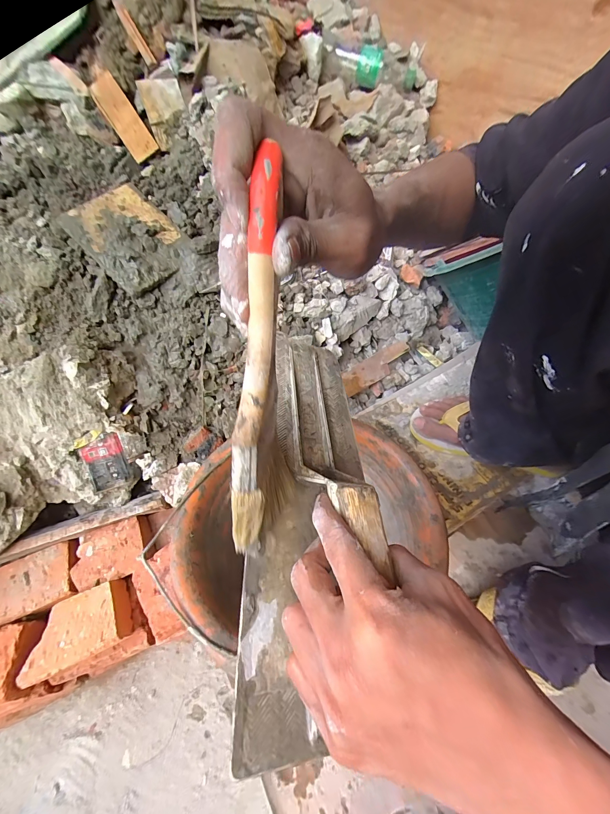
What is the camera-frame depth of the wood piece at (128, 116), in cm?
54.8
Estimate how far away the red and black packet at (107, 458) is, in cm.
48.0
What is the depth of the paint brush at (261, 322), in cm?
15.8
